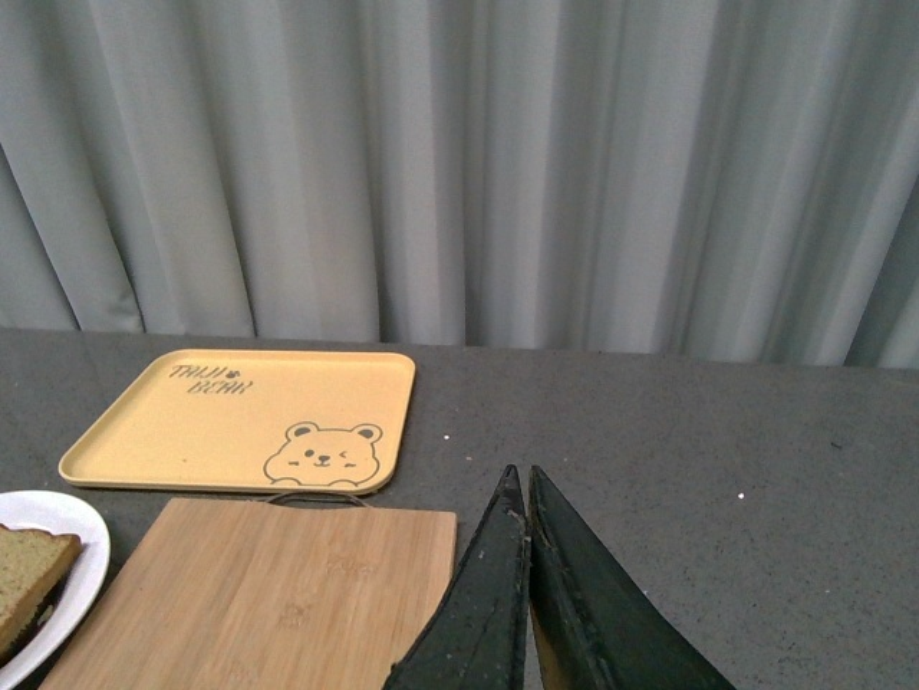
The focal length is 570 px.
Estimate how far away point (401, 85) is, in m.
0.575
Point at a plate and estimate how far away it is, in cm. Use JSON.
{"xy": [59, 513], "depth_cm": 43.9}
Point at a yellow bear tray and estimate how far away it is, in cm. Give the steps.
Position in the image: (211, 420)
Edges: (99, 418), (403, 423)
Span in the image = sqrt((403 - 99)^2 + (423 - 418)^2) = 304 px
Actual span: about 30.9 cm
Distance = focal length * actual span / span in the image = 570 * 30.9 / 304 = 57.9 cm
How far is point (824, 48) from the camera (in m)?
0.532
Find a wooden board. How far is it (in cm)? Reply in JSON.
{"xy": [237, 592], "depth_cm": 39.1}
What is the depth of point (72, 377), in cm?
66.4
